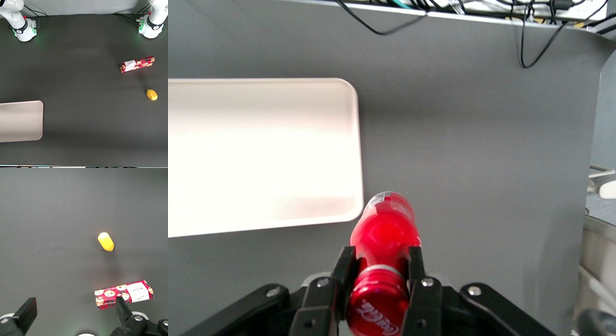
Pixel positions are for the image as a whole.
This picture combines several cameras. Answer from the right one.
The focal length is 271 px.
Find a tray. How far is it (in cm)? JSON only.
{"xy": [260, 155], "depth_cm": 47.9}
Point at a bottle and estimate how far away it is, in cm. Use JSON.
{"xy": [384, 226], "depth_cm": 16.6}
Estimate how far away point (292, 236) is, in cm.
50.3
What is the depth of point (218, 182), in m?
0.472
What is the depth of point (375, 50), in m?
0.496
